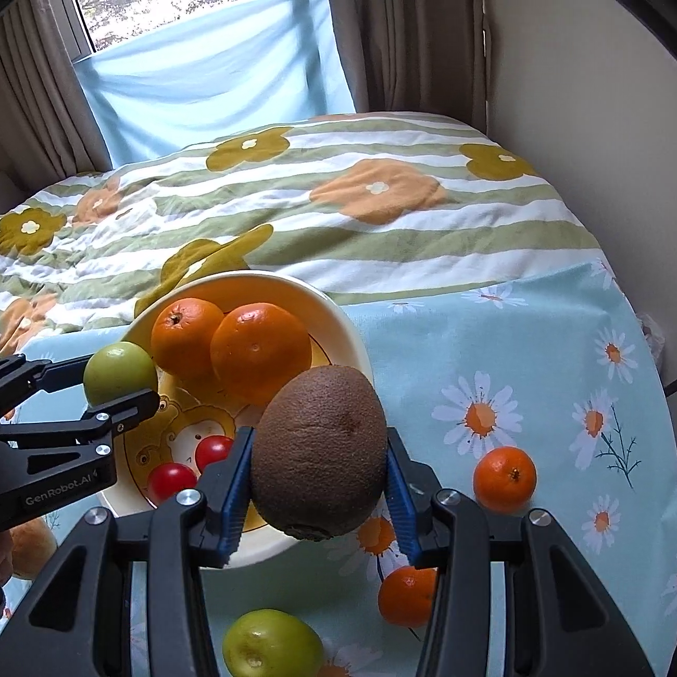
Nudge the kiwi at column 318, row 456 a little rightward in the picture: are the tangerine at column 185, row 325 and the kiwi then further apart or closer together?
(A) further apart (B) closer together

A

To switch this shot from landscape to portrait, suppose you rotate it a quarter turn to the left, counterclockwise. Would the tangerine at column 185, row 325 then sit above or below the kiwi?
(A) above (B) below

B

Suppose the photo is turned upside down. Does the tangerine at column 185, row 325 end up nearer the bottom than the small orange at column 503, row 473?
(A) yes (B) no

A

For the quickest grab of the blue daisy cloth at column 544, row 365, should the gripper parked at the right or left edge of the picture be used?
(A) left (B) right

B

